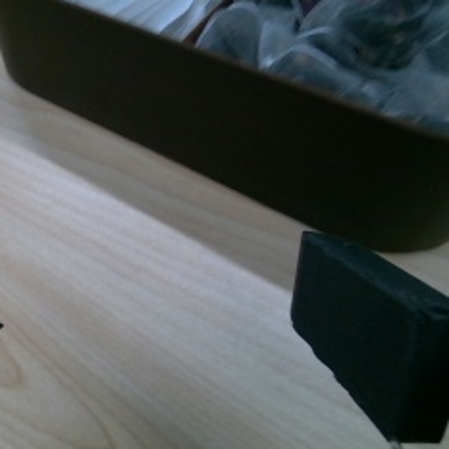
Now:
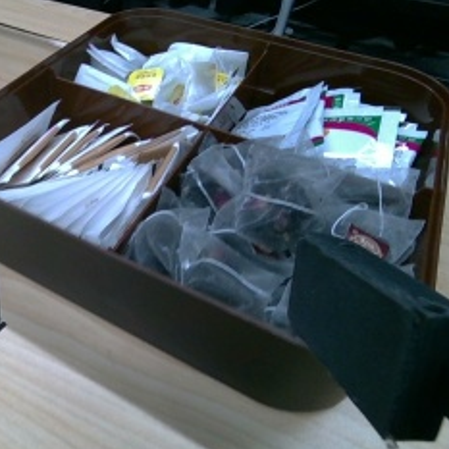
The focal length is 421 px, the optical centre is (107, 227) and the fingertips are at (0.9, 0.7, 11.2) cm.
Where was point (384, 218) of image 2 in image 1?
out of view
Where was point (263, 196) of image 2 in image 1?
out of view
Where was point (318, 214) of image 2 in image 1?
[444, 11]
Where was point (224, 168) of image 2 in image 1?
out of view
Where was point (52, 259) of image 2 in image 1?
[105, 71]
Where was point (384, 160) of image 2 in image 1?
out of view
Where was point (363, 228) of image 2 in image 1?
out of view
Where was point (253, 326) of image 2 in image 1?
[364, 116]
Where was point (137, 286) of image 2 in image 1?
[208, 85]
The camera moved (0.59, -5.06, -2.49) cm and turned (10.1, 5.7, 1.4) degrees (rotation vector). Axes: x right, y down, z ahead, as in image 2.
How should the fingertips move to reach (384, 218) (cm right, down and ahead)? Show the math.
Same point in image 1: out of view, so can't triangulate
Depth ≈ 20.8 cm
Right of the camera ≈ 13.9 cm
Down from the camera ≈ -0.4 cm
From the fingertips = (right, down, depth) − fingertips = (13.9, -0.4, 20.8) − (0.9, 0.7, 11.2) = (13.0, -1.1, 9.6) cm
Would closing now pinch that exact spot? no
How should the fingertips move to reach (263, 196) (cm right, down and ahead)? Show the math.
Same point in image 1: out of view, so can't triangulate
Depth ≈ 20.3 cm
Right of the camera = (x − centre x) × depth / focal length = (263 − 107) × 20.3 / 421 = 7.5 cm
Down from the camera = (y − centre y) × depth / focal length = (196 − 227) × 20.3 / 421 = -1.5 cm
From the fingertips = (right, down, depth) − fingertips = (7.5, -1.5, 20.3) − (0.9, 0.7, 11.2) = (6.6, -2.2, 9.1) cm
Would closing now pinch that exact spot? no
